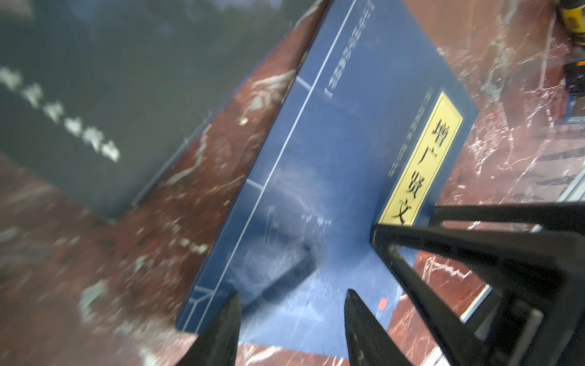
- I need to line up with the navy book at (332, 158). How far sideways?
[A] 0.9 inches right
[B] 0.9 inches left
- [A] 0.9 inches right
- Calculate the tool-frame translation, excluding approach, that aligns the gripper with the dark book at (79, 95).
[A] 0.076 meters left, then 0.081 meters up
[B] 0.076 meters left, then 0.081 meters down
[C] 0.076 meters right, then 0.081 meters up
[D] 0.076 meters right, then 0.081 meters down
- [A] 0.076 meters left, then 0.081 meters up
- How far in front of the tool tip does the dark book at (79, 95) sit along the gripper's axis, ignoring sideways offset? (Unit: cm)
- 1.5 centimeters.
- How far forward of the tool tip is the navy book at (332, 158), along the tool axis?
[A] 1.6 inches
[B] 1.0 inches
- [A] 1.6 inches
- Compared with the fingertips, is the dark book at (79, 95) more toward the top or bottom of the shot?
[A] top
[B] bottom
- [A] top
